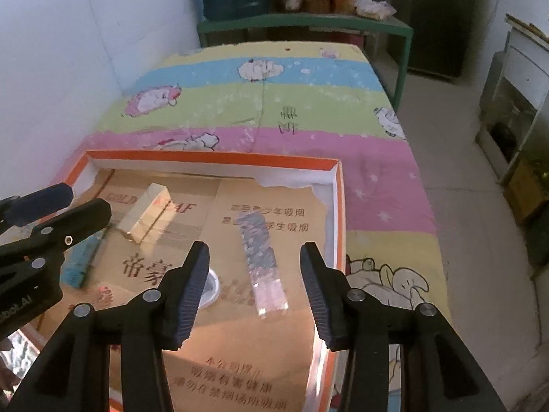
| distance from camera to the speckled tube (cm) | 16 |
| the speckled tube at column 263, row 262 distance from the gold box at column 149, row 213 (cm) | 11 |
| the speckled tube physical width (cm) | 2 |
